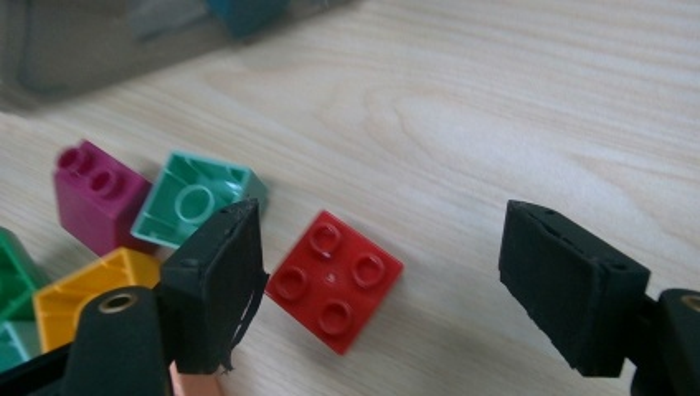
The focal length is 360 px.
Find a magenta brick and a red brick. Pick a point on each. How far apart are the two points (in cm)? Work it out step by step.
Magenta brick: at (88, 193), depth ≈ 11.5 cm
Red brick: at (334, 279), depth ≈ 11.1 cm
Gap in the image plane ≈ 8.4 cm
Depth gap = 11.5 − 11.1 = 0.4 cm
Total distance = √(gap in the image plane² + depth gap²) = √(8.4² + 0.4²) = 8.4 cm
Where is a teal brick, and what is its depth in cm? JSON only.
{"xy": [193, 200], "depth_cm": 12.3}
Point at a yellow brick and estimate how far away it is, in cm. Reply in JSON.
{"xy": [70, 299], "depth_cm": 11.7}
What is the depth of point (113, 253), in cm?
11.4
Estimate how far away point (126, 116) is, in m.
0.163
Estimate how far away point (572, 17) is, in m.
0.152
